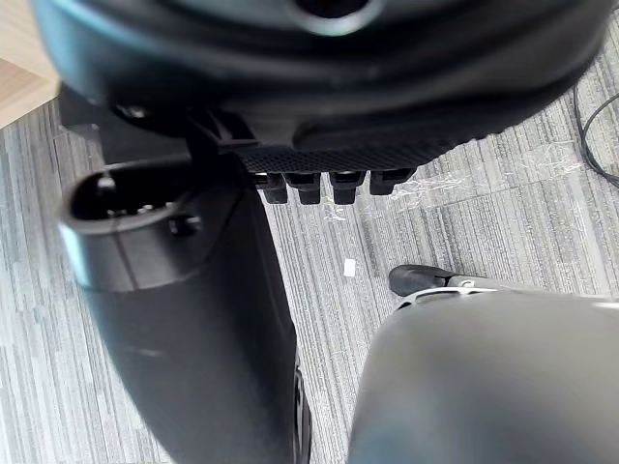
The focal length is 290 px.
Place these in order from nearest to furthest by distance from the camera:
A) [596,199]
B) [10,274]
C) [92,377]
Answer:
[596,199], [92,377], [10,274]

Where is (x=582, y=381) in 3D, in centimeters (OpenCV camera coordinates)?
(9.1, 5.0, 9.8)

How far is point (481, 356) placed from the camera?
12.0 centimetres

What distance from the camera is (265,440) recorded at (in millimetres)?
71

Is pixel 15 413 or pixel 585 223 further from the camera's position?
pixel 15 413

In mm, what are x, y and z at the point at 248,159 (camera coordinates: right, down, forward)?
(-16, -18, 71)

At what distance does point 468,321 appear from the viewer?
113 millimetres

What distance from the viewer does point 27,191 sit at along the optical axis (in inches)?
36.83

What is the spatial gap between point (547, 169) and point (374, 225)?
1.065 feet

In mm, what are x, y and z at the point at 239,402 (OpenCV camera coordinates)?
(-17, 36, 63)

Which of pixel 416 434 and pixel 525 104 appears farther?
pixel 416 434

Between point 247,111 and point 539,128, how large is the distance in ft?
2.165

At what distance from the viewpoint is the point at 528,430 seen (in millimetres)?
85

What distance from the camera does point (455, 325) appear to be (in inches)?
4.38

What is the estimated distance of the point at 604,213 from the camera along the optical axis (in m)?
0.504

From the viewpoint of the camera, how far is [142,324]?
0.051 metres

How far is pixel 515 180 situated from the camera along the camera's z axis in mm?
544

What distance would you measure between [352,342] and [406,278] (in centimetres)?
19.4

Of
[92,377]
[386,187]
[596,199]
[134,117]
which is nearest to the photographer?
[134,117]

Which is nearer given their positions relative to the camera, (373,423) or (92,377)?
(373,423)

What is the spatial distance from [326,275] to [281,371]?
585mm

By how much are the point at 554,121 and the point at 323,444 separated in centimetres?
80.4

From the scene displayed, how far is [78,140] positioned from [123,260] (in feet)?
3.605
